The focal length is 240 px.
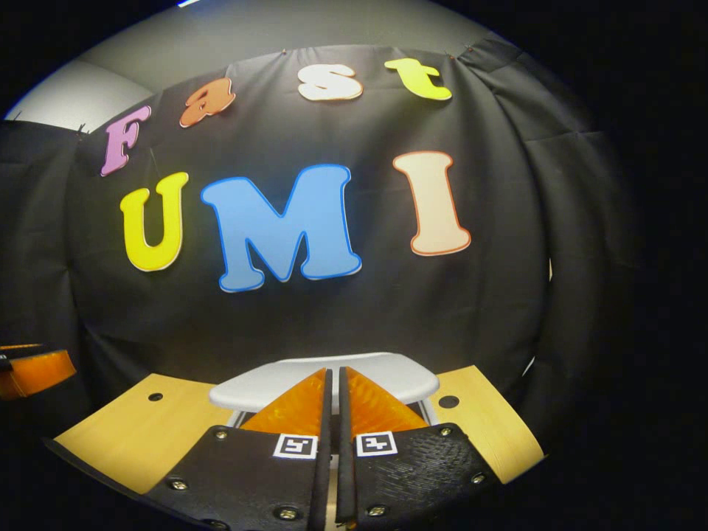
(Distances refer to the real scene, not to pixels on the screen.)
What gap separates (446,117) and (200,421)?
1185 mm

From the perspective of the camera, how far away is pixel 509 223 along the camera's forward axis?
58.2 cm

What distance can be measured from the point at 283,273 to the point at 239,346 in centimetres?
26.6

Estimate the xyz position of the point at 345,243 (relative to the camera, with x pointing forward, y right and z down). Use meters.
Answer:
(0.539, -0.019, -0.058)

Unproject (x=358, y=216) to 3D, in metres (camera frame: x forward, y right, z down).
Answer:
(0.540, 0.012, -0.129)

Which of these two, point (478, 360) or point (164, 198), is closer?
point (164, 198)

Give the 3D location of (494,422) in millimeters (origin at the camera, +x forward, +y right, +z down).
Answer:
(361, 344, 412)

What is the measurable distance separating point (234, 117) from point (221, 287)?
53.7 centimetres

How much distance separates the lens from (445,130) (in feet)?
1.81

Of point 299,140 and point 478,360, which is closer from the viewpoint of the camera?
point 299,140

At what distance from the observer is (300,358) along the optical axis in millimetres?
562

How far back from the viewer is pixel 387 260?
1.836ft

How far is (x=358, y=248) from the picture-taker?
54.7cm

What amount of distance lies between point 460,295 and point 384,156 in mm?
455

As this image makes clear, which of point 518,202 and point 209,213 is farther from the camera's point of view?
point 518,202

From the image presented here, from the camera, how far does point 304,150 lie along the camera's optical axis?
508 mm

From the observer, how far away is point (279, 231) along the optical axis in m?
0.52

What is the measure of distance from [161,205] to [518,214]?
3.418 ft

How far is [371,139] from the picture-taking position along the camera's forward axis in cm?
52.7

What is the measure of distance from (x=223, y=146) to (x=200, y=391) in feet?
2.63

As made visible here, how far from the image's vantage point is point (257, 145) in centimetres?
49.2
